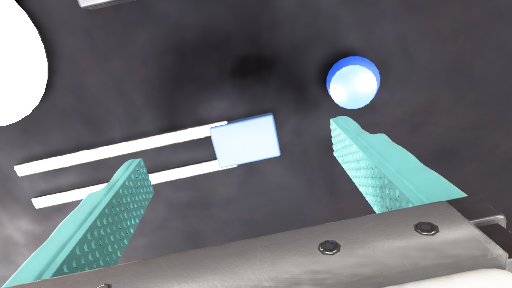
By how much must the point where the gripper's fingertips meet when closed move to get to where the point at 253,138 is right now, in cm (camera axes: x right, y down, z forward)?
(0.8, -1.2, 5.4)

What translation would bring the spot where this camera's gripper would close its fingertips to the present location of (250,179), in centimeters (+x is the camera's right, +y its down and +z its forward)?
(0.5, 2.2, 7.5)

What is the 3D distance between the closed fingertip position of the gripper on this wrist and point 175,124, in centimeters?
8.0

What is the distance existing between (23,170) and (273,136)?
0.195 metres

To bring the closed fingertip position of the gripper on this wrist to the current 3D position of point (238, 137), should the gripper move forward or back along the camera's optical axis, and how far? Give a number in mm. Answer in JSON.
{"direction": "forward", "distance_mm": 53}

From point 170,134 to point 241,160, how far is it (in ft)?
0.190

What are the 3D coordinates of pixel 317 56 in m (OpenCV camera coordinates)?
(0.045, -0.064, 0.228)

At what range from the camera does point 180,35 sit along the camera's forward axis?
0.218 meters

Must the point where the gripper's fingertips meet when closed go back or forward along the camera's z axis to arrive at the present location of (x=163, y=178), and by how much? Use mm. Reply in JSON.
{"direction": "forward", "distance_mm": 65}

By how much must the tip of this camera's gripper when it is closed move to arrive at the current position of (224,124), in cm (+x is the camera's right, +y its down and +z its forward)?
(-1.4, -2.2, 5.1)

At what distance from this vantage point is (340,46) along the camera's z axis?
0.226 meters

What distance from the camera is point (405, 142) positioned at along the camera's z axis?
10.06 inches

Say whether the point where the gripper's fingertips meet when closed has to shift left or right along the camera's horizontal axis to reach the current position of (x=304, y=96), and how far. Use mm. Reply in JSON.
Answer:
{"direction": "right", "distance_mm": 47}

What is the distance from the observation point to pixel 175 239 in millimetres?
278

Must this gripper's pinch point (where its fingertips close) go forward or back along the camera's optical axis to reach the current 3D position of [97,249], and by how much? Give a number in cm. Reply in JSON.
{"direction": "back", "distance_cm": 6.4}

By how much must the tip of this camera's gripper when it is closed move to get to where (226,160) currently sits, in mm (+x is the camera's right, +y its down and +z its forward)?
(-13, 5, 60)

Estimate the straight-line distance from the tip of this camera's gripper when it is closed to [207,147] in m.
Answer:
0.070

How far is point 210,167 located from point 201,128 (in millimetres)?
33

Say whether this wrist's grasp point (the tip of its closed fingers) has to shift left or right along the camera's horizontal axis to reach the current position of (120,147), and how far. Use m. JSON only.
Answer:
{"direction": "left", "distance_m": 0.094}

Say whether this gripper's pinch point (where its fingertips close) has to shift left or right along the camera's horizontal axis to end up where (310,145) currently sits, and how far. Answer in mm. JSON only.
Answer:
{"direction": "right", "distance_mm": 54}
